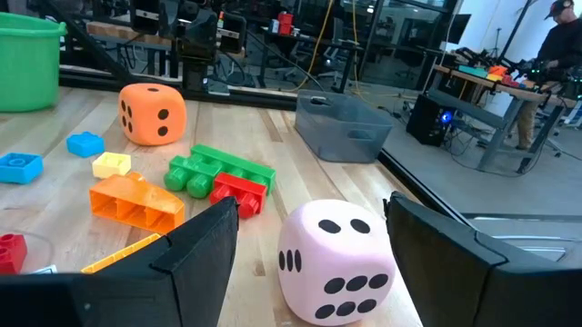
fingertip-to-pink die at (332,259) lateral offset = right: 2.0 centimeters
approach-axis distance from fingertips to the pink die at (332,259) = 7.9 centimeters
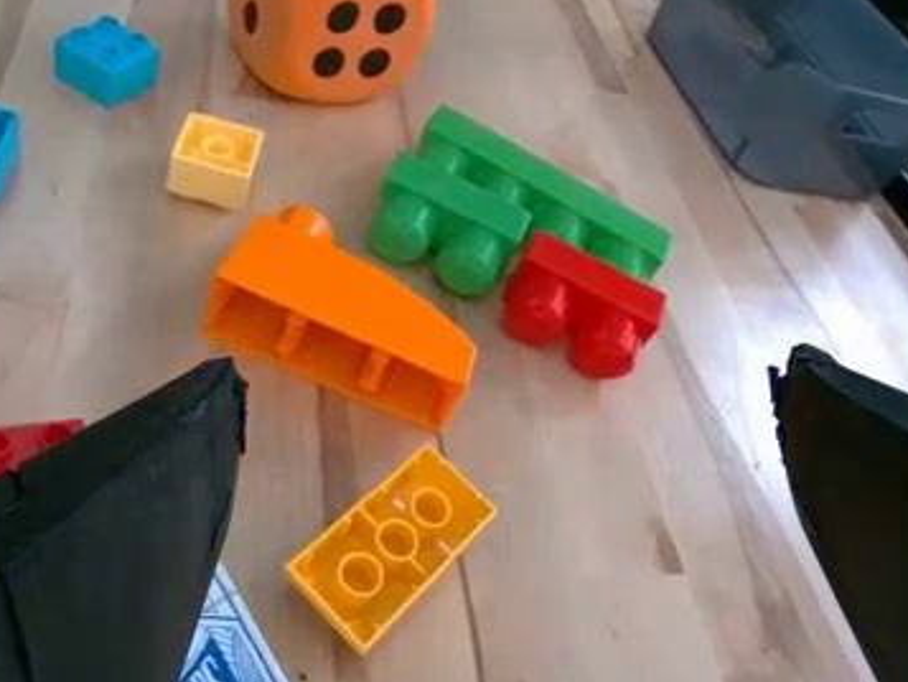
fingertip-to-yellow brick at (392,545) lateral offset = left: 2.7 centimeters
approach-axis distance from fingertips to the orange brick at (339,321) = 16.3 centimeters
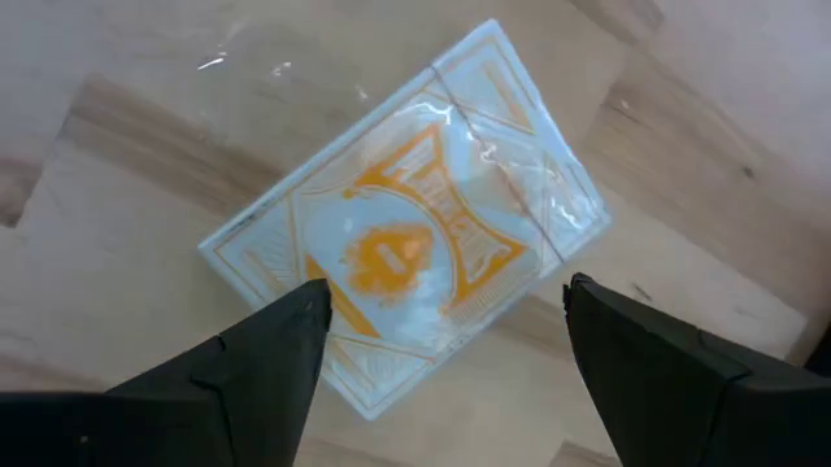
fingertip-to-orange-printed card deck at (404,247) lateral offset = left: 1.3 centimeters
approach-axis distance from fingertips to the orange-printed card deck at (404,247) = 1.1 centimeters
